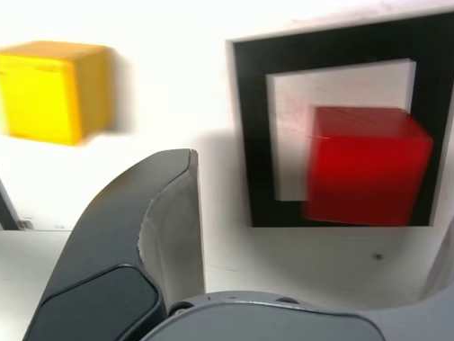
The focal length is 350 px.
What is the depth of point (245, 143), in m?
0.189
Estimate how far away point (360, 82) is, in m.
0.162
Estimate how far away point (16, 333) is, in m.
0.337
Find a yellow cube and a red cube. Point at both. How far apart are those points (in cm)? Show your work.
Yellow cube: at (54, 84), depth: about 15.3 cm
Red cube: at (369, 151), depth: about 13.6 cm
Offset across the image: about 13.3 cm
Depth offset = 15.3 - 13.6 = 1.7 cm
Total distance = sqrt(offset across the image^2 + depth offset^2) = sqrt(13.3^2 + 1.7^2) = 13.4 cm
